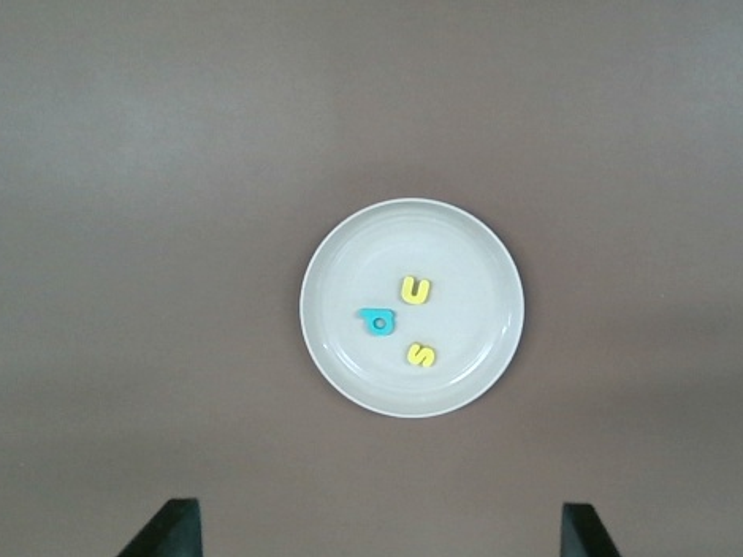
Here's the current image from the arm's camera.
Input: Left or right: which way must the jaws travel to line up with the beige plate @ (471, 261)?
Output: right
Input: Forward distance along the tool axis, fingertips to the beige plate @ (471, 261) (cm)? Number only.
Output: 40
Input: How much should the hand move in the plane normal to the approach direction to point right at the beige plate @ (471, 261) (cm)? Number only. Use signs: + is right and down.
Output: 5, -4
